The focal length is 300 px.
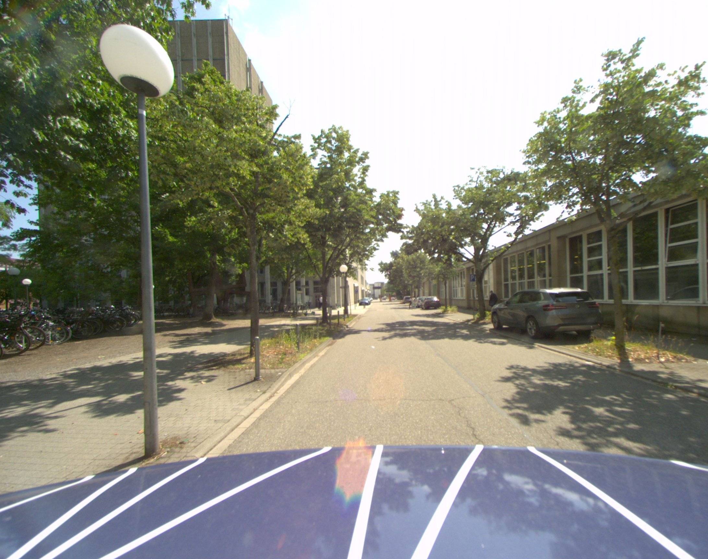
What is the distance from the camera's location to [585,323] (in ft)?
26.6

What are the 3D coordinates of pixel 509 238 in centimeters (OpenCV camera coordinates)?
(755, -197, 1365)

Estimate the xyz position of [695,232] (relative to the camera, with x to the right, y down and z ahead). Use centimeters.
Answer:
(999, -138, 782)

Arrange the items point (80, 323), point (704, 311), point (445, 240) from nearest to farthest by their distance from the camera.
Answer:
1. point (704, 311)
2. point (80, 323)
3. point (445, 240)

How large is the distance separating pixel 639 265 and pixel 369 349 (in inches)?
399

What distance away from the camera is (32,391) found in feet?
18.7

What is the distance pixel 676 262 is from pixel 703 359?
3.70 metres

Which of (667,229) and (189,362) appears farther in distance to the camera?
(667,229)

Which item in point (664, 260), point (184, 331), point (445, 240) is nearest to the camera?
point (664, 260)

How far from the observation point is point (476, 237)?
53.0 ft

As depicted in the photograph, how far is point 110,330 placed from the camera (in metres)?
16.2

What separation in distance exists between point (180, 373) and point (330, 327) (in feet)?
30.8

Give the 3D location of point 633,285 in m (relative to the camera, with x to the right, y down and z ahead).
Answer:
(10.02, 0.19, 9.65)

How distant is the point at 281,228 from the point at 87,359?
6.19 meters

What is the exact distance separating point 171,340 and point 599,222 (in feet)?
47.6

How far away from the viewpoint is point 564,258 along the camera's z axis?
13.3 meters

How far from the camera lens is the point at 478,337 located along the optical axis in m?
11.0

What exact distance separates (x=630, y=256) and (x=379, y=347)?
9.50 meters

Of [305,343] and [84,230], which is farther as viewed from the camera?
[84,230]

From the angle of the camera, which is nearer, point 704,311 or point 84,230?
point 704,311

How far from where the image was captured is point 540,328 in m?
8.60

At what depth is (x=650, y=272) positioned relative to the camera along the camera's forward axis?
9017 millimetres

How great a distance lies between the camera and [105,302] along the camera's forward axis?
55721 millimetres
